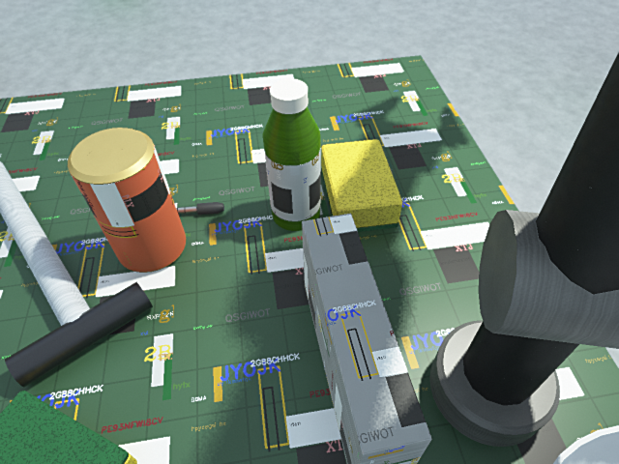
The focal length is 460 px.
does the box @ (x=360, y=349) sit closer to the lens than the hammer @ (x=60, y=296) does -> Yes
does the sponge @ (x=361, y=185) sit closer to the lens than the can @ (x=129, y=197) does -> No
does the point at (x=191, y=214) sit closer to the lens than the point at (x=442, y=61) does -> Yes
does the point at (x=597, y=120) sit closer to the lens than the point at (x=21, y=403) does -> Yes
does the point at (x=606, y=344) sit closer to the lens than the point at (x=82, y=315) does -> Yes
